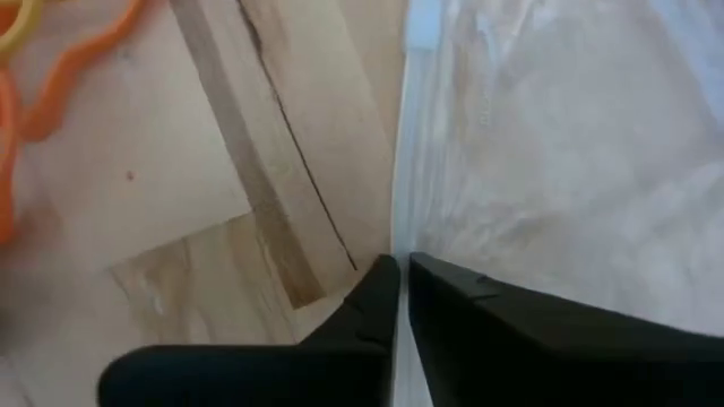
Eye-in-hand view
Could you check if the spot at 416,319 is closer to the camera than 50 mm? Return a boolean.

False

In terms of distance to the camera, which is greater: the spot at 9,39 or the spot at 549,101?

The spot at 549,101

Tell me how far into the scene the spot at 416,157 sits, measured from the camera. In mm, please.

Roughly 100 mm

